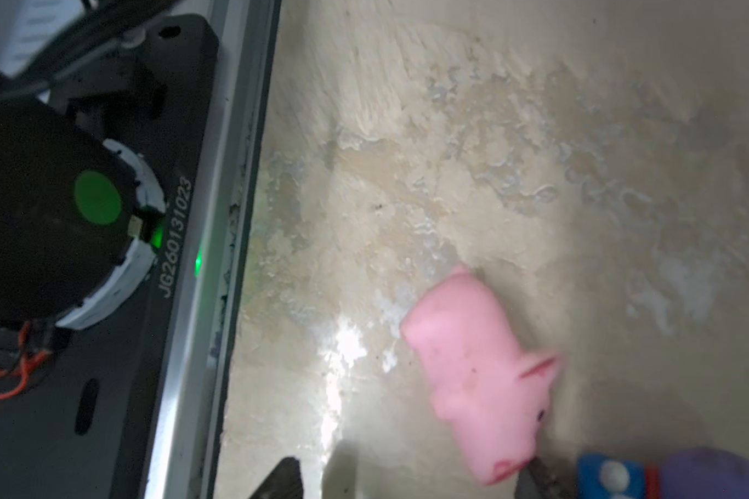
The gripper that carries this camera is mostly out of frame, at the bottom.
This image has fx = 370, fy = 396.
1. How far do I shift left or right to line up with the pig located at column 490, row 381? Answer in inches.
right 0.8
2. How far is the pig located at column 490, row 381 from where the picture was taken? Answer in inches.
3.7
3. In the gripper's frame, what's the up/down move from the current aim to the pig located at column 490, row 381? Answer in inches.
up 0.9
